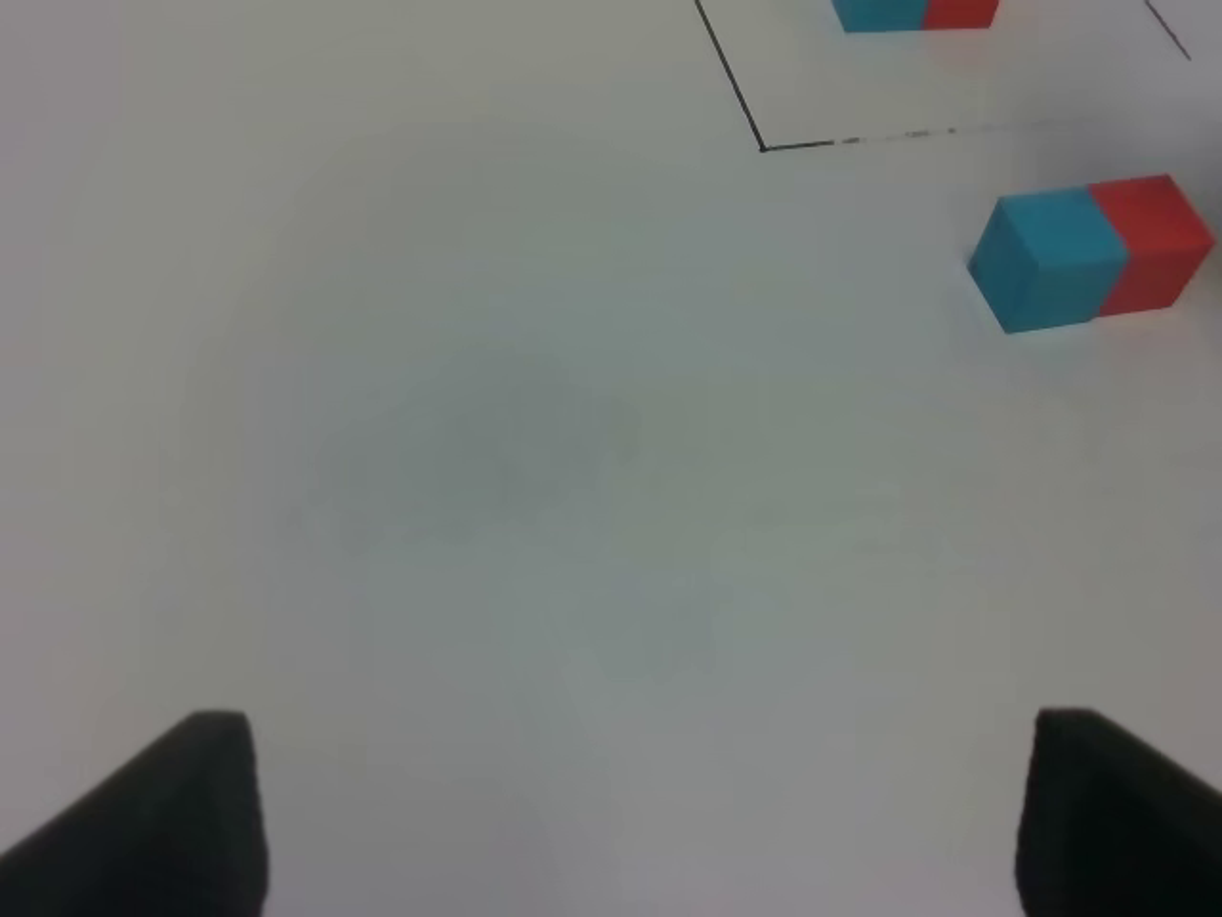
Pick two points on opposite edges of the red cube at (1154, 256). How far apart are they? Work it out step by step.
Physical size ≈ 5.2 cm
Edge pixels: (1149, 179), (1159, 308)
Size in the image = √((1159 − 1149)² + (308 − 179)²) = 129 px
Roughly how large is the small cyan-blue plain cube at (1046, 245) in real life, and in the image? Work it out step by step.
Physical size ≈ 5.2 cm
Edge pixels: (1039, 194), (1058, 324)
Size in the image = √((1058 − 1039)² + (324 − 194)²) = 131 px
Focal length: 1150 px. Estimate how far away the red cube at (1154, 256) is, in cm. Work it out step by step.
Depth = focal length × physical size / size in the image = 1150 × 5.2 / 129 = 46.4 cm
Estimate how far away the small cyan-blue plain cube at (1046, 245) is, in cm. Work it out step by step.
Depth = focal length × physical size / size in the image = 1150 × 5.2 / 131 = 45.6 cm
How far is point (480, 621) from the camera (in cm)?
36.8
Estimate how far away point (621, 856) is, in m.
0.331
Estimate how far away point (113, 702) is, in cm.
34.1
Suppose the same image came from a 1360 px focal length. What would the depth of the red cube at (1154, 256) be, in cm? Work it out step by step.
Depth = focal length × physical size / size in the image = 1360 × 5.2 / 129 = 54.8 cm
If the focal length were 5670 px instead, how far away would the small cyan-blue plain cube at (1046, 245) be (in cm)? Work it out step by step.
Depth = focal length × physical size / size in the image = 5670 × 5.2 / 131 = 225.1 cm
